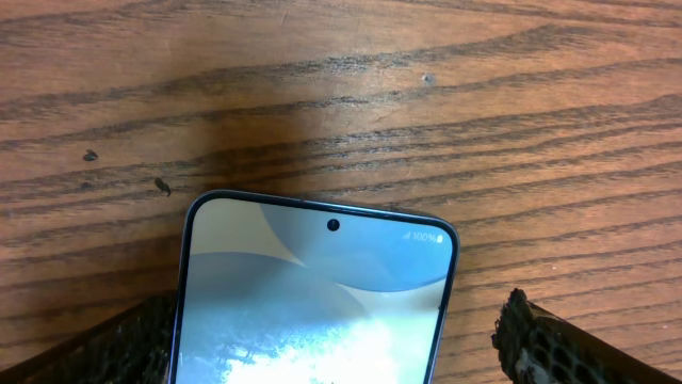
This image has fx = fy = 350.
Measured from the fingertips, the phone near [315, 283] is 1.1 centimetres away.
